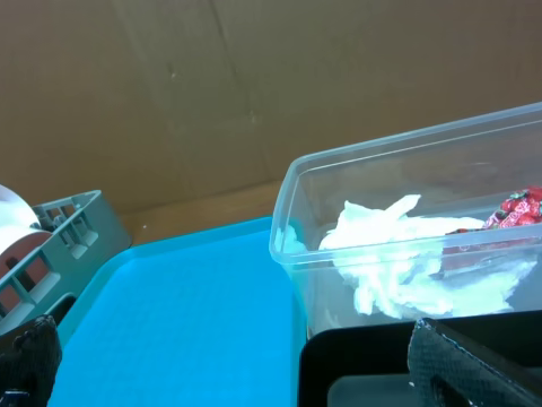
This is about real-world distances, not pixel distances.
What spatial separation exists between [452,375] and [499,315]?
7.90 inches

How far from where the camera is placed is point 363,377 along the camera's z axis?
0.918 feet

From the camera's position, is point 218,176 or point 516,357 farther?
point 218,176

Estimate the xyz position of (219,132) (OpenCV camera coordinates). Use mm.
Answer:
(-88, -120, 620)

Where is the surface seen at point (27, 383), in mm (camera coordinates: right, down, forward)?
(-54, 40, 76)

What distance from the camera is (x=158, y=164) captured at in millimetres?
670

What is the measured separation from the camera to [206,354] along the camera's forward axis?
340 mm

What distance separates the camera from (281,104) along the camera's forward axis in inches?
22.91

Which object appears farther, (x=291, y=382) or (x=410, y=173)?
(x=410, y=173)

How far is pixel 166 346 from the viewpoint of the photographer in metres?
0.363

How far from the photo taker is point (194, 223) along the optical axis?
601 mm

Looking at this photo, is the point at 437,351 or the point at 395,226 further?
the point at 395,226

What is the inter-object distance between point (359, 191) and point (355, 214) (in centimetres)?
2.7

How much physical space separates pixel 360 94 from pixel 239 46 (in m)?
0.194

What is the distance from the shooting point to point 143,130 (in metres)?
0.638

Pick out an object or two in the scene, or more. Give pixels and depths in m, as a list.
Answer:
- table (185, 322): 0.386 m

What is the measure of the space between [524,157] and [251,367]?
33.3 centimetres

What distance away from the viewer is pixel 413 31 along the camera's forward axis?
20.06 inches
